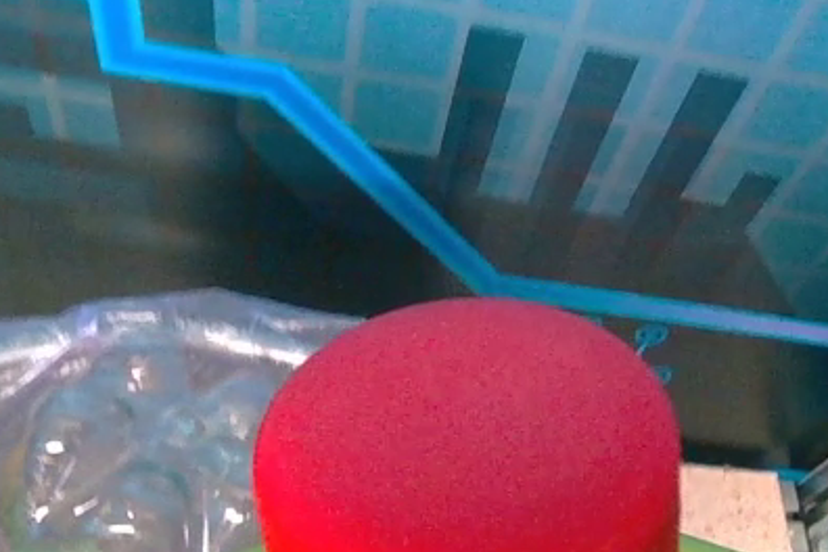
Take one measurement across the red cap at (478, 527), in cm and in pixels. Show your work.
Physical size ≈ 2.8 cm
Endpoints: (262, 527), (676, 527)
Size in pixels = 676 - 262 = 414 px
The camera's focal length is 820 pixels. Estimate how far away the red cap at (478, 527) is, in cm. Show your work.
Distance = focal length × physical size / size in pixels = 820 × 2.8 / 414 = 5.5 cm
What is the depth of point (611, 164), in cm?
34.1
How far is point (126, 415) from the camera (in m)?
0.201
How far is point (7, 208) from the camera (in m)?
0.363
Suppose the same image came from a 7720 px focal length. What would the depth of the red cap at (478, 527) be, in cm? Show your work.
Distance = focal length × physical size / size in pixels = 7720 × 2.8 / 414 = 52.2 cm
